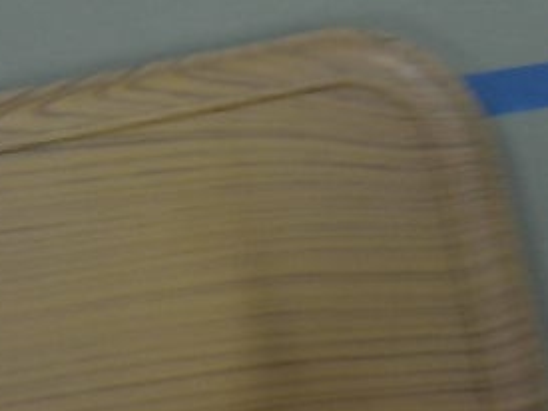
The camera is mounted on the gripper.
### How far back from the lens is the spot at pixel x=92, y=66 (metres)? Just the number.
0.202

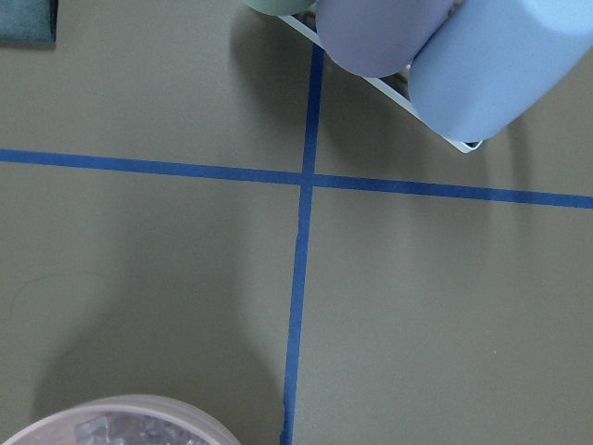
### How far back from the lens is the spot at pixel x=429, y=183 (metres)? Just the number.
0.354

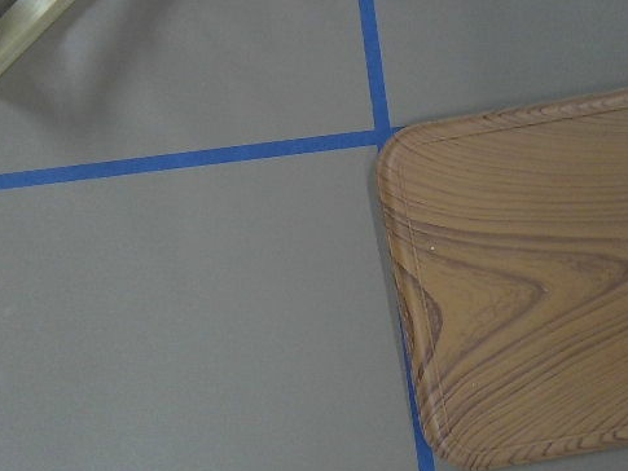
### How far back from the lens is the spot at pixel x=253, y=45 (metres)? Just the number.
0.389

